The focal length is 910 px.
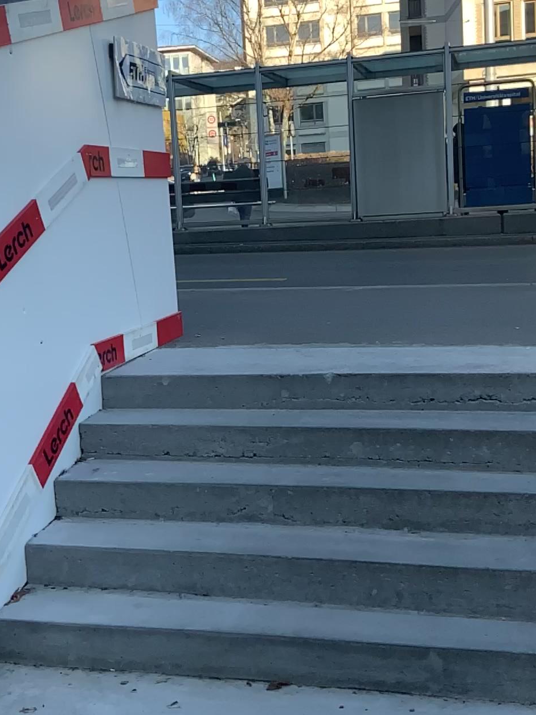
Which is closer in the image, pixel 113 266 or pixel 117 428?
pixel 117 428

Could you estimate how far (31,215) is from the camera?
3.81 m

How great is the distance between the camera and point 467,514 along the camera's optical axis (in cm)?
349

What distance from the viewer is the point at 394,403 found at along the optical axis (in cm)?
401

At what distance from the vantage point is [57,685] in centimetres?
318

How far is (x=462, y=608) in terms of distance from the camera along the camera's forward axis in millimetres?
3219

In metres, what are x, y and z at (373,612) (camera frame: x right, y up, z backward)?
(0.37, -0.88, -3.24)

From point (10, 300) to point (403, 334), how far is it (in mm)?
2006

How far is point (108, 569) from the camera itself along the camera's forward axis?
3546mm

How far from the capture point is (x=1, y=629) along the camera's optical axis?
340 centimetres

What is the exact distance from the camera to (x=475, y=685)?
298cm

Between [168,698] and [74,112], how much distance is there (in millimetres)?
2659

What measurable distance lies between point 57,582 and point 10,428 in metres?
0.62

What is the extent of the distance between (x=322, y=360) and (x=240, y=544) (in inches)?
43.7

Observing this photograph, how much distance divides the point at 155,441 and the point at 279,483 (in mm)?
640

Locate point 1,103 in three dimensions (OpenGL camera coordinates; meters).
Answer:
(-1.06, 1.01, -3.54)

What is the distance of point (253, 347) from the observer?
461cm

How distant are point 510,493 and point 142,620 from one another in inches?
56.2

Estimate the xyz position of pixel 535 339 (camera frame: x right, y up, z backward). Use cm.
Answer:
(126, 9, -431)
